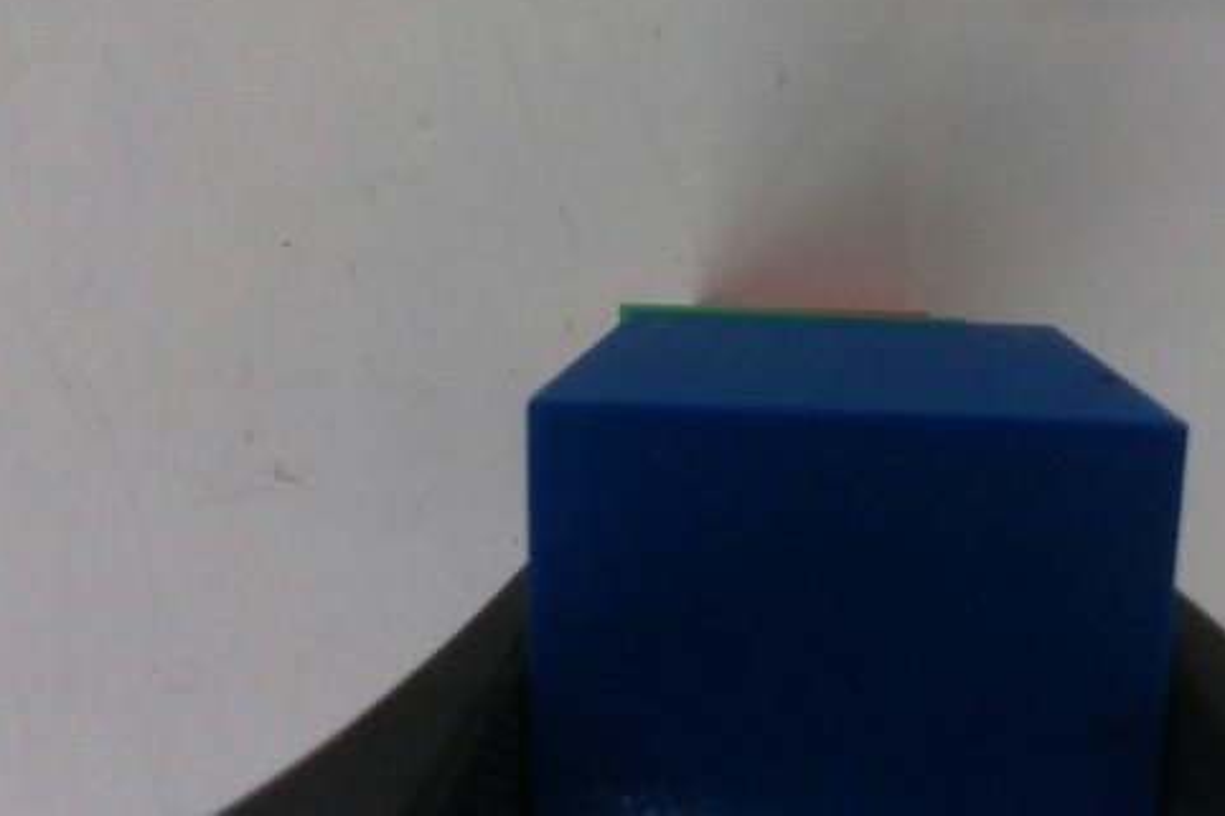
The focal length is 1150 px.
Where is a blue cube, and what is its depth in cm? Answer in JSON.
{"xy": [855, 502], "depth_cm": 11.5}
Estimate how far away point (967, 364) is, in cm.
14.9
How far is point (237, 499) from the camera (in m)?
0.270
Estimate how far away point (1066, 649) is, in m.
0.114
